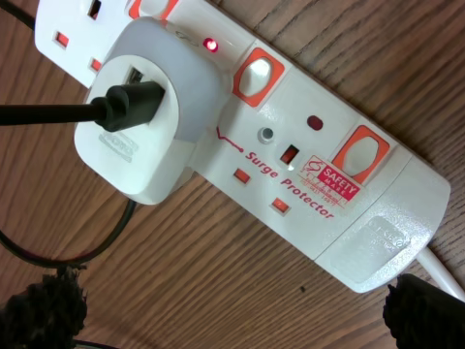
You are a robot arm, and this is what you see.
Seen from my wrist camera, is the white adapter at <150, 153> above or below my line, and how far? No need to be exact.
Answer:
up 31 mm
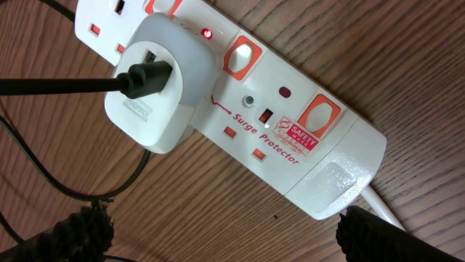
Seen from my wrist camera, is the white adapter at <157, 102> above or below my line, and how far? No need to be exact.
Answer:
up 37 mm
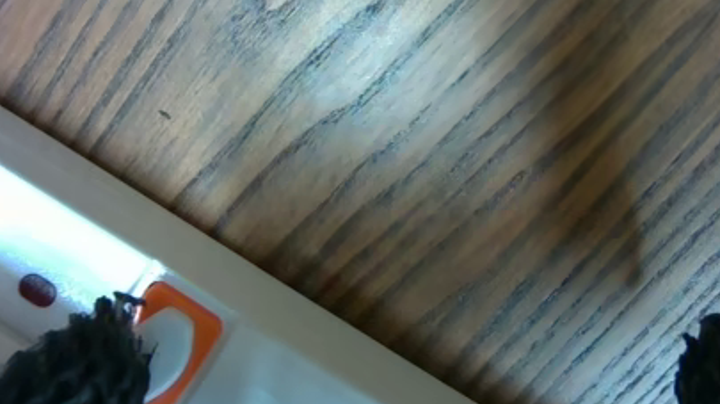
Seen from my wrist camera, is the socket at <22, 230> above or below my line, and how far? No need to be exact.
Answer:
up 12 mm
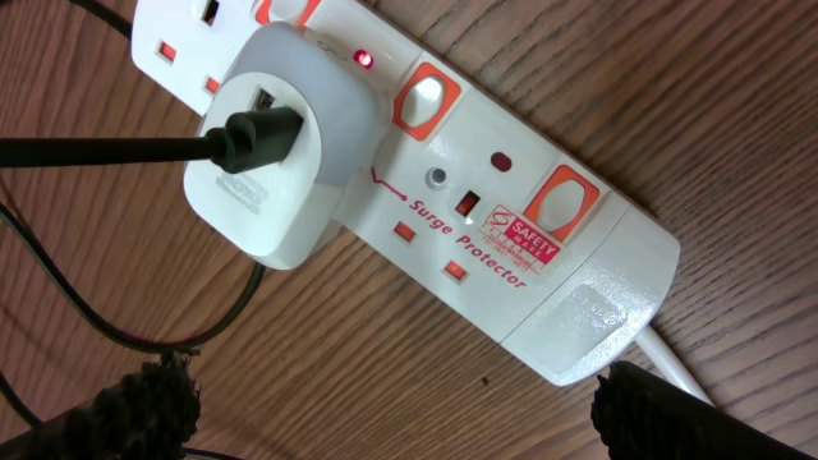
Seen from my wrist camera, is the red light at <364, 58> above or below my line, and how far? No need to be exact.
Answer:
up 66 mm
